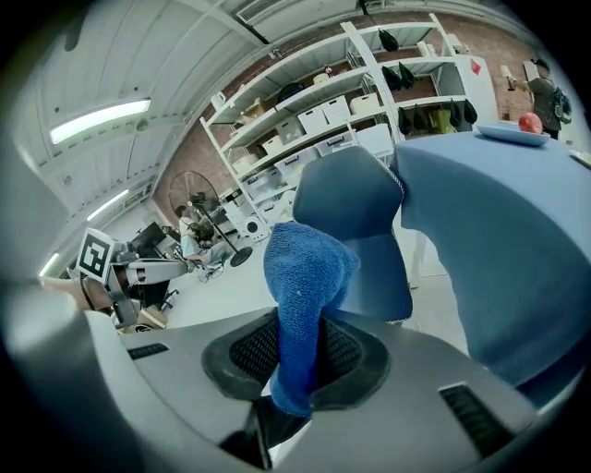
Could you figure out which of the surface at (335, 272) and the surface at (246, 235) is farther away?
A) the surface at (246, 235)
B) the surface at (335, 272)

A) the surface at (246, 235)

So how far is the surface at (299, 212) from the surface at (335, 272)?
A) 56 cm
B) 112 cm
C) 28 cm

A) 56 cm

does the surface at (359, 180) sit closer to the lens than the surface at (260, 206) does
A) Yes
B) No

A) Yes

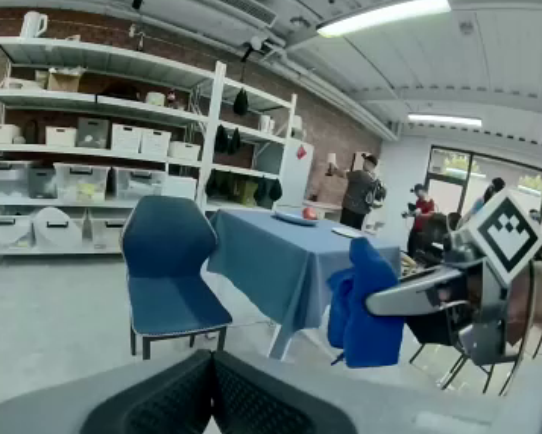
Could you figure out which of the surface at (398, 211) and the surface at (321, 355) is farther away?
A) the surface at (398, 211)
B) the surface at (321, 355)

A) the surface at (398, 211)

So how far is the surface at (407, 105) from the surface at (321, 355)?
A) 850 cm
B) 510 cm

B) 510 cm

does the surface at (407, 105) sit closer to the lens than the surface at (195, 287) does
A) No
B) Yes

A) No

